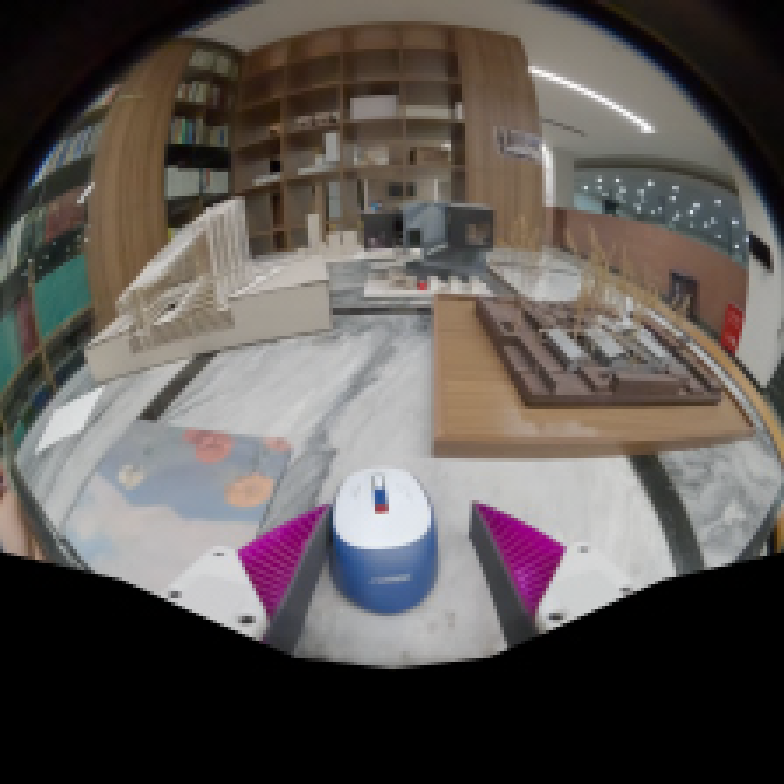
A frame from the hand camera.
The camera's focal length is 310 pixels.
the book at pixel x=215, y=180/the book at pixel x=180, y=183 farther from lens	book at pixel x=215, y=180
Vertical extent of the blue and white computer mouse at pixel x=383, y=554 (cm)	6.2
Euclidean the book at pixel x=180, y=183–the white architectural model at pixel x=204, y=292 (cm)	228.5
